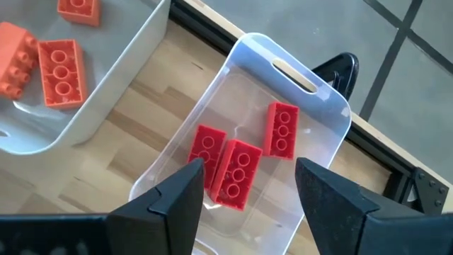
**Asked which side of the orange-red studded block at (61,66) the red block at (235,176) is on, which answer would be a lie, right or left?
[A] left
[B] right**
A

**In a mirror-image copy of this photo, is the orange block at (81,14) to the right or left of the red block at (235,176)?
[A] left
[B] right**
B

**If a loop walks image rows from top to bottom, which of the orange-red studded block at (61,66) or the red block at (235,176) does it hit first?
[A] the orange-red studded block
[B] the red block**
A

